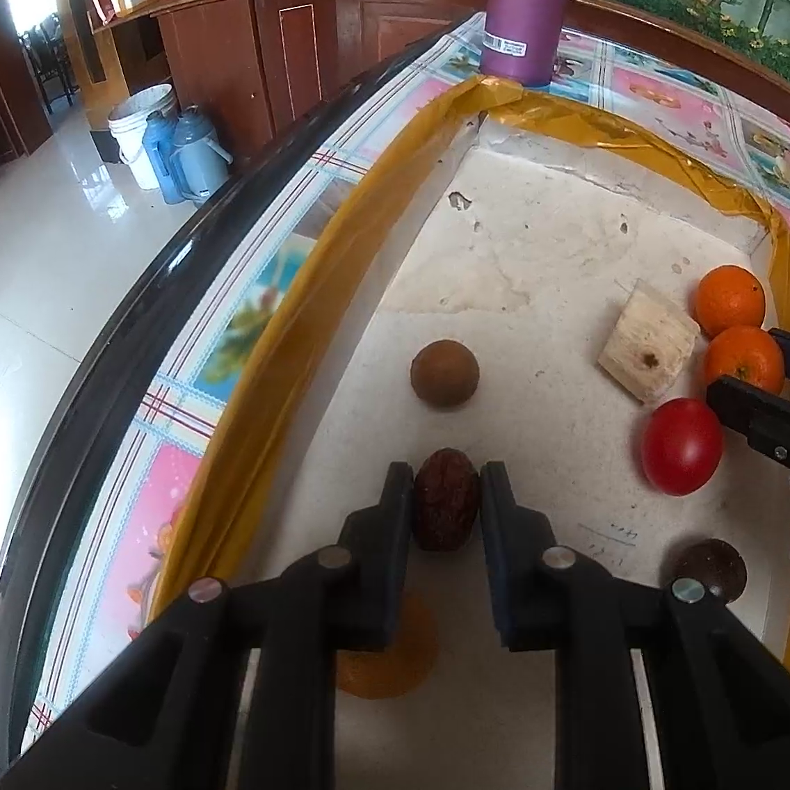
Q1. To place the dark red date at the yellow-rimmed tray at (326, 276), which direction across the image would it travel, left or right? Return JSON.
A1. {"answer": "left"}

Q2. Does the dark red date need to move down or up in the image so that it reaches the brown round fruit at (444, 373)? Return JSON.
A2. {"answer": "up"}

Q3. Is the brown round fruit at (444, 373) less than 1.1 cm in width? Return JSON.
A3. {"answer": false}

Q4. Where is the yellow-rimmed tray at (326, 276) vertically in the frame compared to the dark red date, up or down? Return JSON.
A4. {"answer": "up"}

